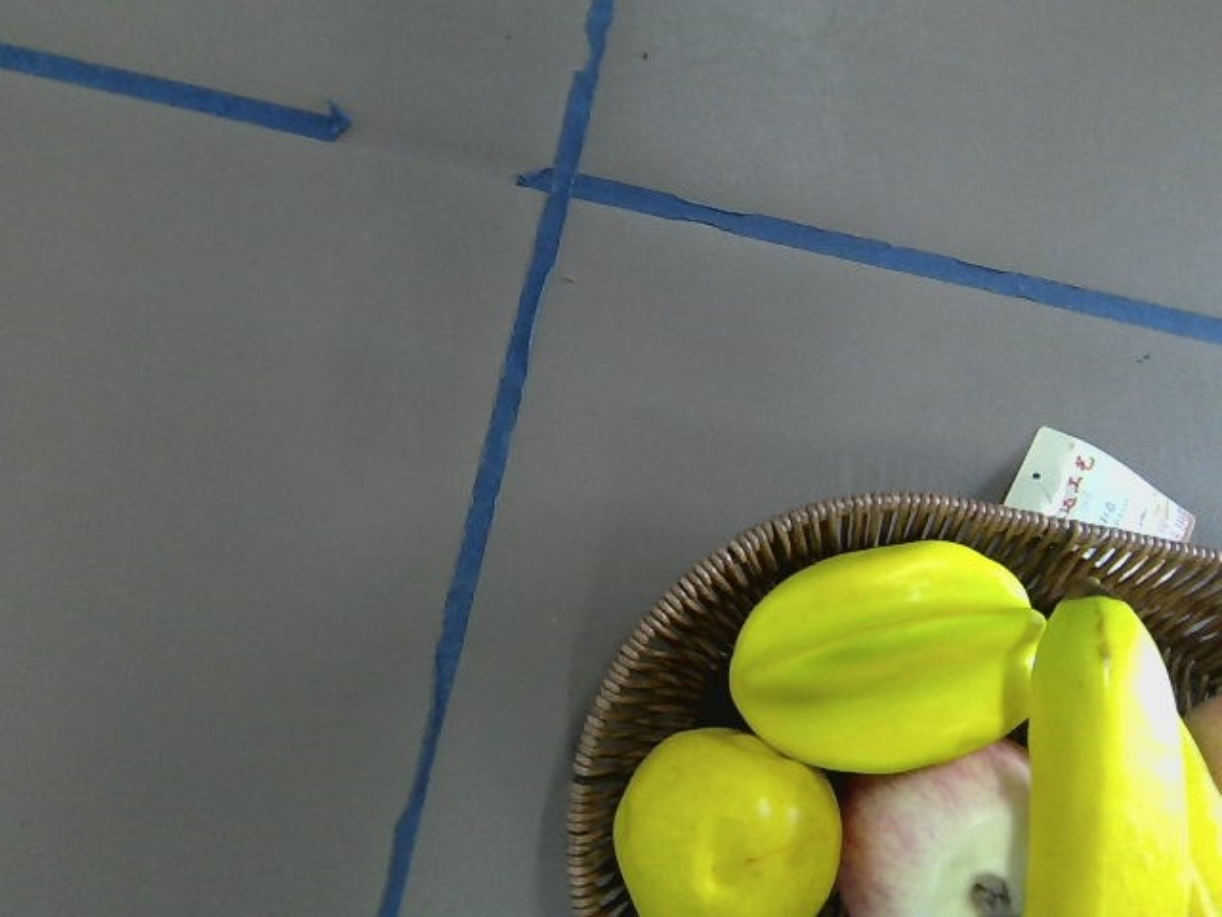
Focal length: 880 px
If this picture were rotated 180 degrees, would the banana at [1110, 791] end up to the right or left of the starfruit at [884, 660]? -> left
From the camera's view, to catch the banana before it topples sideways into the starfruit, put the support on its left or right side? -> left
